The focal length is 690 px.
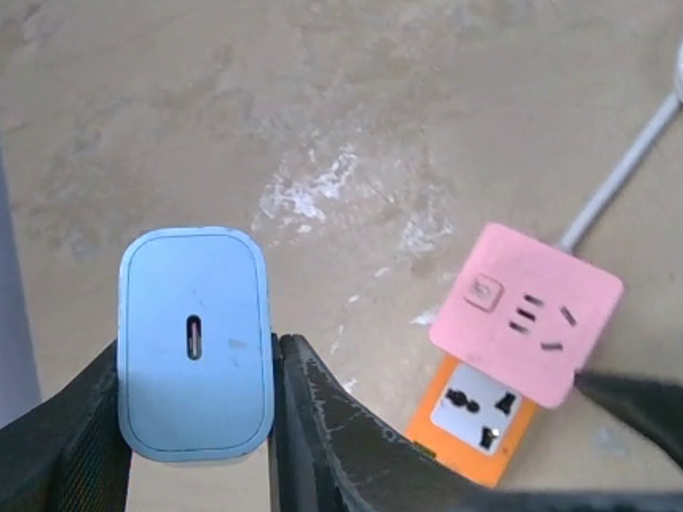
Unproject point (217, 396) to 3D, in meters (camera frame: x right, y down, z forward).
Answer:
(-0.022, 0.024, 0.117)

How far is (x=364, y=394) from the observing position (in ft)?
1.301

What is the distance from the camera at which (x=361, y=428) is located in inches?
3.68

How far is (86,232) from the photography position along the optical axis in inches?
18.43

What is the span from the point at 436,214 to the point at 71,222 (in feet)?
0.847

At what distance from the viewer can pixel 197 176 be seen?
448mm

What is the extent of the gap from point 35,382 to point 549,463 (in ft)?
1.143

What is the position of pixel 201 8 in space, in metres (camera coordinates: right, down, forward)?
(-0.099, -0.174, 0.467)

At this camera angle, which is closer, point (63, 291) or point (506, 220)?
point (506, 220)

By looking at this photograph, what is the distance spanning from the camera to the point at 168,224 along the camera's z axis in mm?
450

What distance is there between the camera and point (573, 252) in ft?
1.236

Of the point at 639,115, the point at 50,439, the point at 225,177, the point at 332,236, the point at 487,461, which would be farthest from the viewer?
the point at 225,177

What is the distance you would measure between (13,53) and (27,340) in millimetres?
230

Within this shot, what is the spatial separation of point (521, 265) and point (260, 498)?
215 millimetres

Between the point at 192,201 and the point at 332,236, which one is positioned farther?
the point at 192,201

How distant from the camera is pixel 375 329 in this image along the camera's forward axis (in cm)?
40.0

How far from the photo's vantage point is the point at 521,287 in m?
0.292

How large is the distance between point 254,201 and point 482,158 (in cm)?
14.0

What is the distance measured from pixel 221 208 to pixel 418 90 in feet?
0.471

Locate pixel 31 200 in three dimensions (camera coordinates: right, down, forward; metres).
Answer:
(-0.233, -0.042, 0.487)

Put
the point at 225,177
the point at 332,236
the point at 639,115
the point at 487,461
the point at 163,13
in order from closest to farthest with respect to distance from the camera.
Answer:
the point at 487,461
the point at 639,115
the point at 332,236
the point at 225,177
the point at 163,13

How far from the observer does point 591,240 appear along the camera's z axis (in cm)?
37.5

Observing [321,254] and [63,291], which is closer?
[321,254]
